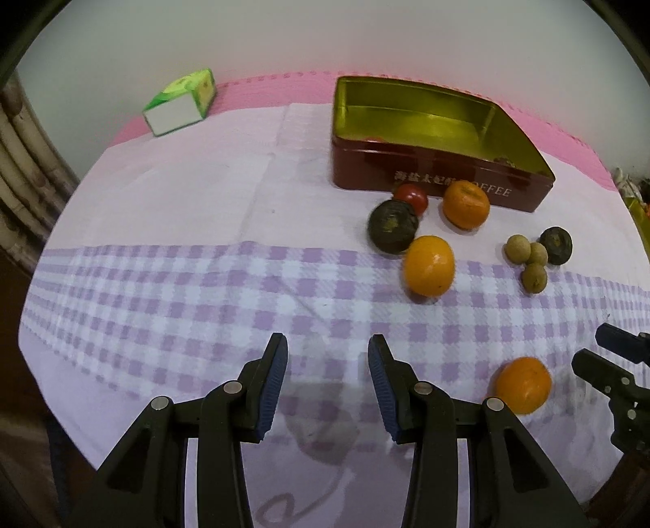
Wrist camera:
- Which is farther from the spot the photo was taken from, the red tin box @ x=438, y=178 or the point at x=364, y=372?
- The red tin box @ x=438, y=178.
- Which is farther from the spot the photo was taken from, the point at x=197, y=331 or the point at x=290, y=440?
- The point at x=197, y=331.
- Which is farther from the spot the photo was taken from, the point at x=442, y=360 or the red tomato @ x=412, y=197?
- The red tomato @ x=412, y=197.
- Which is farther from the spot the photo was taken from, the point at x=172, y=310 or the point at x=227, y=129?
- The point at x=227, y=129.
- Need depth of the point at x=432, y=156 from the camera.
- 0.168m.
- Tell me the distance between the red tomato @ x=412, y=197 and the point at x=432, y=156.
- 0.040m.
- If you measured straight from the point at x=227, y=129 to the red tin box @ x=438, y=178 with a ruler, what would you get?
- 0.268m.
